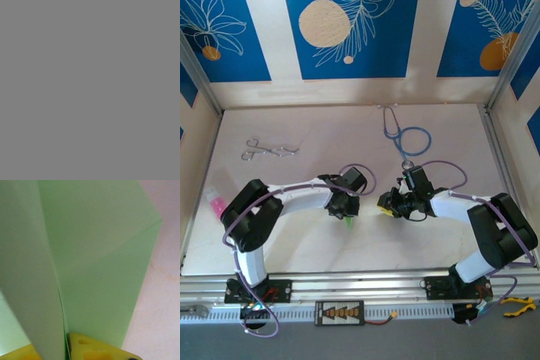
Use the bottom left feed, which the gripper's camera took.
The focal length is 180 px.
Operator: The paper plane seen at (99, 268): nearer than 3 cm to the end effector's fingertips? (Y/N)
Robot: N
